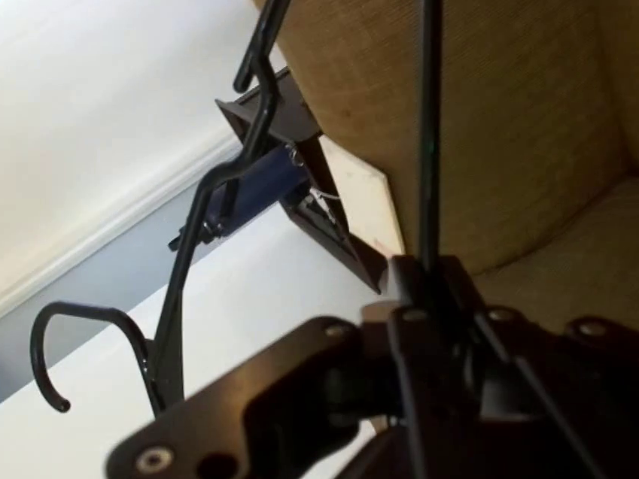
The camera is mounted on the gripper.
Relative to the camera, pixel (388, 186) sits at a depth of 0.62 m.
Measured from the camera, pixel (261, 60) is 0.21 m away.
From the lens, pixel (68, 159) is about 1.82 m away.
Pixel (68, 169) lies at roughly 1.83 m from the camera.
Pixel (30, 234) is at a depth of 1.87 m.
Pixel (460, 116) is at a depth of 0.58 m.
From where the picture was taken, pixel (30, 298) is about 1.90 m away.
